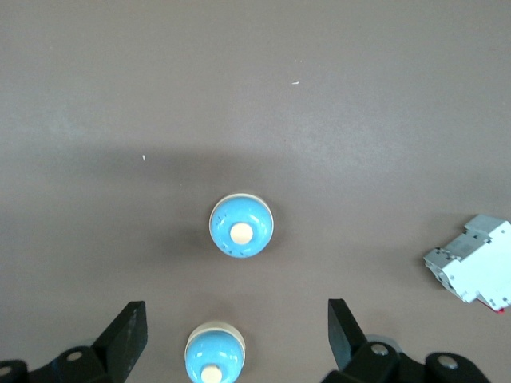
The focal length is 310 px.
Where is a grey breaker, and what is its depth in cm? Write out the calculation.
Pixel: (472, 268)
Endpoints: (467, 223), (467, 302)
Span in pixels = 302 − 223 = 79 px
Real span ≈ 7.7 cm
Depth = focal length × real span ÷ span in pixels = 310 × 7.7 ÷ 79 = 30.2 cm
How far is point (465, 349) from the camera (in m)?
0.330
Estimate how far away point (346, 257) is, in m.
0.319
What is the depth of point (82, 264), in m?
0.324
